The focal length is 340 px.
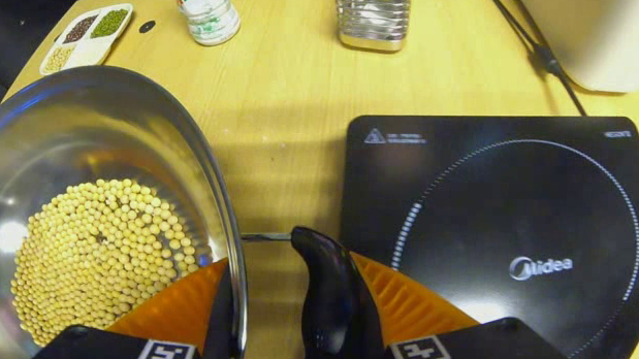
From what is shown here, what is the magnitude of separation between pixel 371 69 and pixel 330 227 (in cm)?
19.0

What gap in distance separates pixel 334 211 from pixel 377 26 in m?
0.216

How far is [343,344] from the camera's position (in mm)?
101

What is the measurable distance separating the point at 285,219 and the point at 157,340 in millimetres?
203

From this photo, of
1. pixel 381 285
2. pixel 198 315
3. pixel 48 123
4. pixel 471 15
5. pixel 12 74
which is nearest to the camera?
pixel 198 315

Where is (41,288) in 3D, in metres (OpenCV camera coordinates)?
(-0.202, 0.111, 0.176)

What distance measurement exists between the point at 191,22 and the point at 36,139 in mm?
248

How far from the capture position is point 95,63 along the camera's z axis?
14.24 inches

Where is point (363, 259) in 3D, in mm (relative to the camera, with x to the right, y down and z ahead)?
(20, 41, 145)

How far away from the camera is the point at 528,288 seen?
18.4 cm

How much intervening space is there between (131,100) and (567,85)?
0.396 meters

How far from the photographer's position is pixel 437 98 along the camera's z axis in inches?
12.07

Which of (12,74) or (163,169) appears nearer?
(163,169)

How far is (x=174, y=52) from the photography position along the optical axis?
376 millimetres

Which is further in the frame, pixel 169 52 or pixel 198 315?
pixel 169 52

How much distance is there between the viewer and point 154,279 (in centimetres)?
18.4

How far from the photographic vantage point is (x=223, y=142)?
31.2 centimetres

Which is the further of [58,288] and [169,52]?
[169,52]

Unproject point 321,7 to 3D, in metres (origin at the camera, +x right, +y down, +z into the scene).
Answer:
(0.007, -0.252, 0.382)

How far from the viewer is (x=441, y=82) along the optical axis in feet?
1.030

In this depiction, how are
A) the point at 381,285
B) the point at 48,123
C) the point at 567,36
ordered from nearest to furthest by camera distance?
the point at 381,285 → the point at 48,123 → the point at 567,36

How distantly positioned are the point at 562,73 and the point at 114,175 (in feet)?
1.424

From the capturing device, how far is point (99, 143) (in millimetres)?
193
